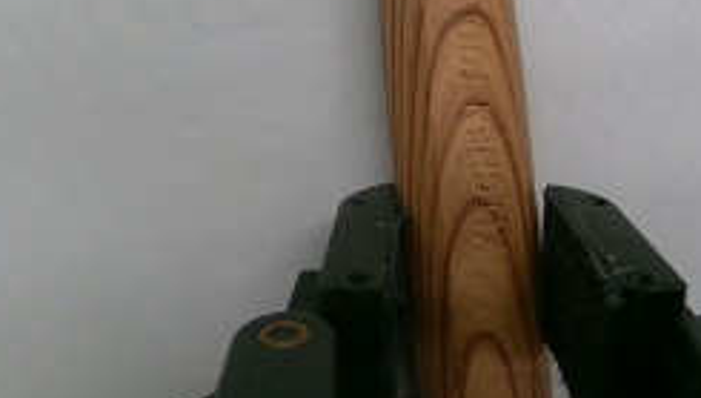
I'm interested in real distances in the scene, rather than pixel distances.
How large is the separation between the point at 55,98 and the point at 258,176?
0.038 m

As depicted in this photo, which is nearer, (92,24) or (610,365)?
(610,365)

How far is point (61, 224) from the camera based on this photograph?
115mm

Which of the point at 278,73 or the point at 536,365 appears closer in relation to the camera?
the point at 536,365

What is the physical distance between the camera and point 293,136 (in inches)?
4.49

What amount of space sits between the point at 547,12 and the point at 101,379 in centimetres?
10.5

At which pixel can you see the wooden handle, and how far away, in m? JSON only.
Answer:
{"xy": [467, 173], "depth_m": 0.095}

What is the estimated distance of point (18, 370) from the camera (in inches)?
4.51

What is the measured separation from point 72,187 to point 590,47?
9.8 centimetres

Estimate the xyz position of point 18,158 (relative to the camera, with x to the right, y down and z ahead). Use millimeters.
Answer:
(-58, -7, 116)

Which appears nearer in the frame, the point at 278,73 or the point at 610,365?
the point at 610,365

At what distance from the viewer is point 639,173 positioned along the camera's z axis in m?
0.114

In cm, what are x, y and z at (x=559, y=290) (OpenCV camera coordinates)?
(2.8, 1.2, 8.2)

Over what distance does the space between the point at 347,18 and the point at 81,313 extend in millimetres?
71

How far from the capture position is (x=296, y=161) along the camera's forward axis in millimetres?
114

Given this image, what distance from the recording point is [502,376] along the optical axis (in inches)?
3.63

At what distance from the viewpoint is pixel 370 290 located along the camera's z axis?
0.071 metres

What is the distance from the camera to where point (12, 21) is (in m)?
0.116
